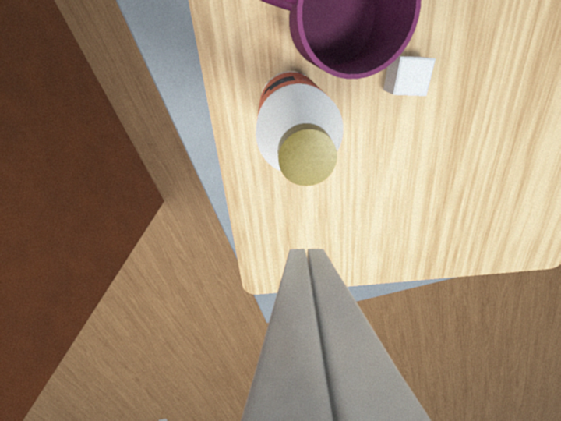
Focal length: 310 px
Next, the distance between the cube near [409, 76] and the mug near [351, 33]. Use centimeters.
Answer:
Approx. 6.2 centimeters.
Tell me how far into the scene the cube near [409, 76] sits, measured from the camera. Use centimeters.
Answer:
Approx. 26.0 centimeters.
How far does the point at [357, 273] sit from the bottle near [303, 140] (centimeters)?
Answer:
Approx. 28.4 centimeters.
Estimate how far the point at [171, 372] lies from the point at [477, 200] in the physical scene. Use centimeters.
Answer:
Approx. 151.1 centimeters.
